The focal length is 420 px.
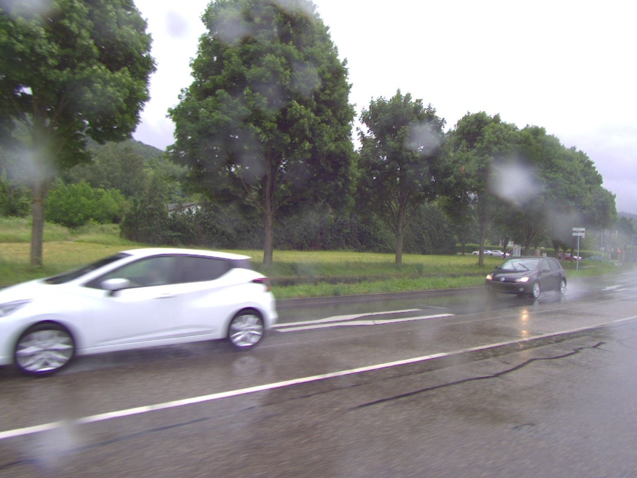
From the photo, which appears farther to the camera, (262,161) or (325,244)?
(325,244)

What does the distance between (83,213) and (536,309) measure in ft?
199

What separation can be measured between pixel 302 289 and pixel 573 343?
16.5 ft

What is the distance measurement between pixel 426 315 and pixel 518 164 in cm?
2304

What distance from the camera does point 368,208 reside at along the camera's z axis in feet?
78.7

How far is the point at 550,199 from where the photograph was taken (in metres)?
34.1

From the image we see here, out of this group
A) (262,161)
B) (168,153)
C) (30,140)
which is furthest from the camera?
(262,161)

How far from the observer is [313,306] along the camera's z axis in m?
6.82

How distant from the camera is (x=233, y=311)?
597 centimetres

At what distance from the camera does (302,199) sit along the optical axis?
23.0 meters

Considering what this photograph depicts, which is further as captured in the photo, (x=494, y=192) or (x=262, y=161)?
(x=494, y=192)

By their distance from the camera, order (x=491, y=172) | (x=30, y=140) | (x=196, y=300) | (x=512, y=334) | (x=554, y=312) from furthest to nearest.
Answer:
(x=491, y=172) → (x=30, y=140) → (x=554, y=312) → (x=512, y=334) → (x=196, y=300)

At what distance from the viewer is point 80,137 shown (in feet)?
49.7

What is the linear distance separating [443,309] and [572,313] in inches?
149

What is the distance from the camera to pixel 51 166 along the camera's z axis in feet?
47.4

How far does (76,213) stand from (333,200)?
4744 cm

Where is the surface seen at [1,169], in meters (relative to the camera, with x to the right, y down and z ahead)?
(-37.12, -7.81, 48.04)

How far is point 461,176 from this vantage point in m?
23.7

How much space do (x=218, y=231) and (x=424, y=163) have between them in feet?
104

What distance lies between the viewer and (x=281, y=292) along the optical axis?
6.52 meters

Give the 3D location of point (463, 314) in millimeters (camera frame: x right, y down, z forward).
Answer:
(3650, 1824, 10529)

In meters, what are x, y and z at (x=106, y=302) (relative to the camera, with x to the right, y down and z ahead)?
(-2.69, 0.77, 5.20)

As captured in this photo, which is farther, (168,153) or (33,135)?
(168,153)
